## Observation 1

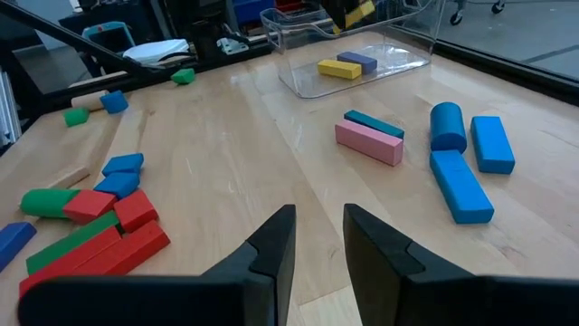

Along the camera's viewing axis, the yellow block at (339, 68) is 46 centimetres out.
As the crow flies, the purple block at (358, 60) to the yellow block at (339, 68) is 3 centimetres.
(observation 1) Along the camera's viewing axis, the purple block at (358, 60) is 47 centimetres out.
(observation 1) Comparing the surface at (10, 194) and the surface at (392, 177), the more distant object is the surface at (10, 194).
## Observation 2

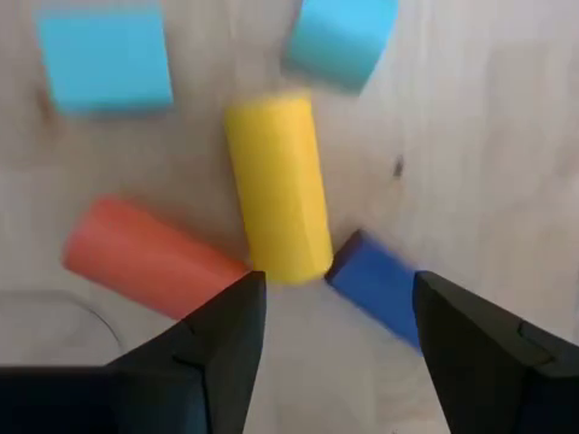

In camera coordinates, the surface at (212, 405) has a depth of 6 centimetres.
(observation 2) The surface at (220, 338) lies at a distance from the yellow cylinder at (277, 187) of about 6 centimetres.
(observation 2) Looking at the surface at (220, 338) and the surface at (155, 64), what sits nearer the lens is the surface at (220, 338).
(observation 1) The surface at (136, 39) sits 219 centimetres from the camera.
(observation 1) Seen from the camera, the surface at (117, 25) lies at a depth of 203 centimetres.
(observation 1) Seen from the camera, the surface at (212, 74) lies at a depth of 60 centimetres.
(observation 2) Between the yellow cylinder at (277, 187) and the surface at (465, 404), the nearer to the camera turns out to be the surface at (465, 404).
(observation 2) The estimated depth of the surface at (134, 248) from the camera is 13 centimetres.
